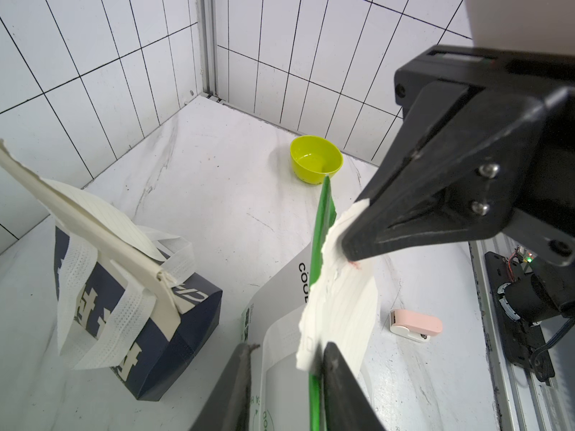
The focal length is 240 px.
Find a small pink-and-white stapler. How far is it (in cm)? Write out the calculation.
Location: (417, 327)
Endpoints: (411, 339), (418, 313)
Size in pixels = √((418 − 411)² + (339 − 313)²) = 27 px
Physical size ≈ 4.2 cm
Depth = focal length × physical size ÷ size in pixels = 240 × 4.2 ÷ 27 = 37.3 cm
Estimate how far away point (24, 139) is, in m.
0.321
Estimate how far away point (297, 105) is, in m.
0.644
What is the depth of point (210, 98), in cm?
66.3
